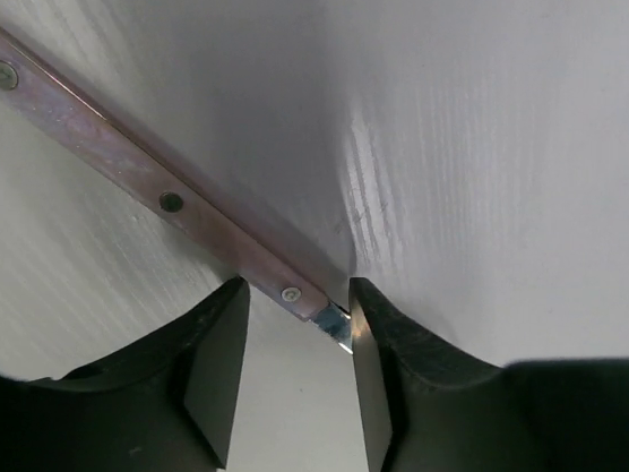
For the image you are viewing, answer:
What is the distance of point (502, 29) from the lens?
4.31 inches

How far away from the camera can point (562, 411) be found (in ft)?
0.105

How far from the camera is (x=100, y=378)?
0.070m

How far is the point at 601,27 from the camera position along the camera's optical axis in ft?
0.367

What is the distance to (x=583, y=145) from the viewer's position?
0.435 feet

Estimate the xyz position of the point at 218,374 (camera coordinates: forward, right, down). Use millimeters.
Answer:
(91, -20, 28)

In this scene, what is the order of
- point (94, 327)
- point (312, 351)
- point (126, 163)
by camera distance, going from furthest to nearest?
point (312, 351), point (94, 327), point (126, 163)

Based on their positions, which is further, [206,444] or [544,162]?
[544,162]

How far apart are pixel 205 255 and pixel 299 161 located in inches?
1.67

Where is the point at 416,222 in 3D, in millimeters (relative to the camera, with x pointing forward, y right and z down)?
(142, 33, -4)

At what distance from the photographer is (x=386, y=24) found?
0.350ft

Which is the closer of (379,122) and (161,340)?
(161,340)

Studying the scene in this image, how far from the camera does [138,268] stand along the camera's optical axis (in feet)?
0.453

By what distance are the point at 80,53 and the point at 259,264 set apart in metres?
0.074

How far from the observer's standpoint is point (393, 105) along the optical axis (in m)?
0.119

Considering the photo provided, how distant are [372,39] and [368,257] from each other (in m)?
0.068
